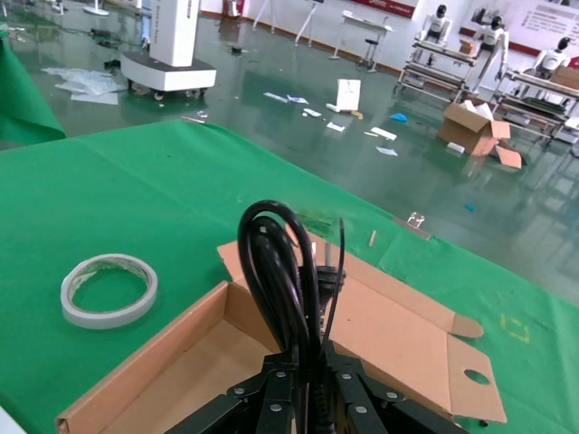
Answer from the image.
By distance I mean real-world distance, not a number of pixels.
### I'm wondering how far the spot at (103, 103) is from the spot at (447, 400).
roughly 2.91 m

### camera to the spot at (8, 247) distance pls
roughly 0.39 m

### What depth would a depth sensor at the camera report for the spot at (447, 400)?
roughly 0.31 m

